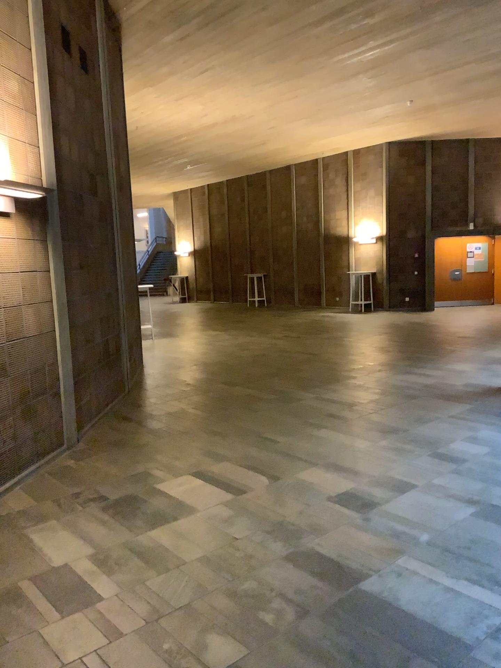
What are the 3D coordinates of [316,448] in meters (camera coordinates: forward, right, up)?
(4.60, 0.55, -1.01)

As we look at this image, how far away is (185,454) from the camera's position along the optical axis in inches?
181

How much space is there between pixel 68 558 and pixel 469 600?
2.05m

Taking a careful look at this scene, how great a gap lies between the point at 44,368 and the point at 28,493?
1021 mm

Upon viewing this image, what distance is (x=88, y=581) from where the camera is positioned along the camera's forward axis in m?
2.77

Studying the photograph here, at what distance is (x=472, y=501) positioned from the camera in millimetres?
3506

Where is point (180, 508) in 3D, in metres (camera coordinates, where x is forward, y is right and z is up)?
(3.58, -0.45, -1.18)

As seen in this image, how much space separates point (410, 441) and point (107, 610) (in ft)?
9.59

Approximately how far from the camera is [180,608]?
2543mm

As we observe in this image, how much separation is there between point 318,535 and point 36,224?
3146mm

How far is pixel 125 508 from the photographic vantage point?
11.8 feet

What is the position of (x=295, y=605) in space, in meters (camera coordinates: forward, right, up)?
(2.53, 0.21, -1.27)

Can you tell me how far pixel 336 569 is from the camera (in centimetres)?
281

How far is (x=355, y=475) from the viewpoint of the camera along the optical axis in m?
4.02

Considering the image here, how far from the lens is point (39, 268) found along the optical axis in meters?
4.43

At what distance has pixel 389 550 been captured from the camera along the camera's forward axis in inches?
117
